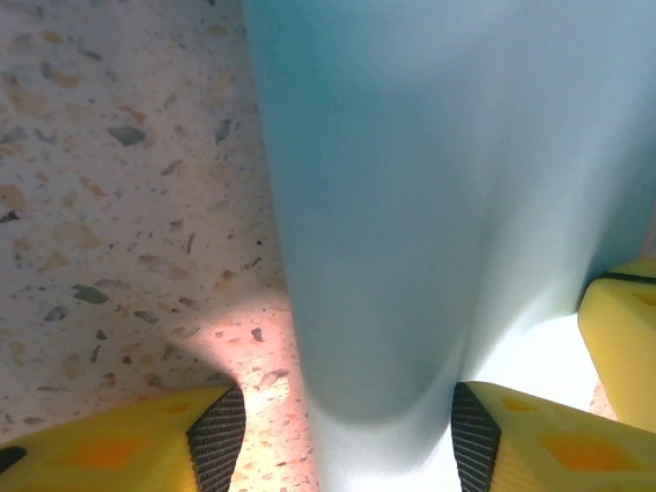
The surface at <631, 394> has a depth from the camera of 9.4 centimetres.
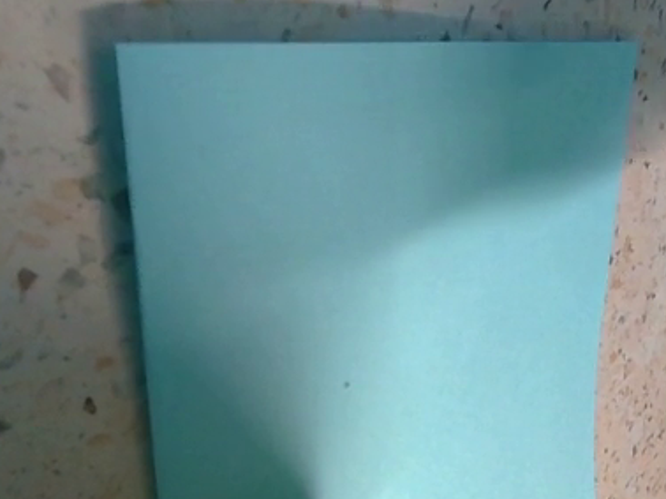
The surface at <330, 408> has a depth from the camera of 8.8 centimetres.
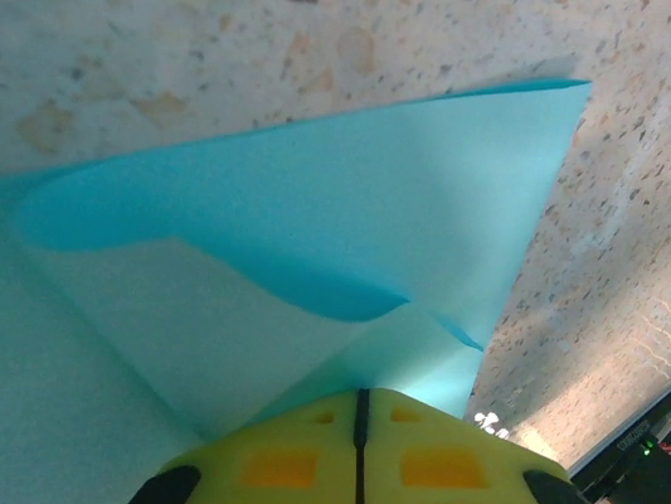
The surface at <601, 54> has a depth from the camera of 7.7 centimetres.
